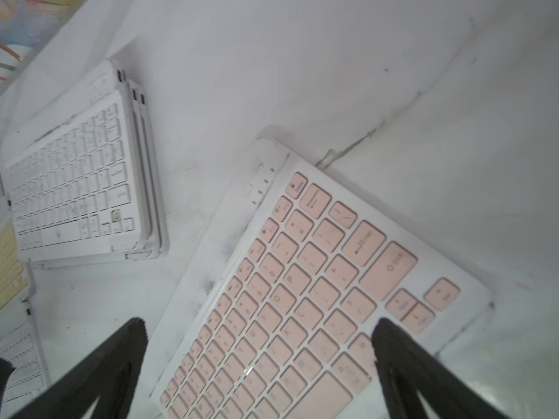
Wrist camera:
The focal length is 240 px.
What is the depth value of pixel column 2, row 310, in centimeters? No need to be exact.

35 centimeters.

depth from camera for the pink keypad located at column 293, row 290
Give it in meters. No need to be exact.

0.16 meters.

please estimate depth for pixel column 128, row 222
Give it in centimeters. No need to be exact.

18 centimeters.

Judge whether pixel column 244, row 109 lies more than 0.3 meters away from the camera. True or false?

False.

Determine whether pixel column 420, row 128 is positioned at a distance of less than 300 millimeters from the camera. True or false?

True.

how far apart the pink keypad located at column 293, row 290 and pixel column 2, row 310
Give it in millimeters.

508 millimeters.

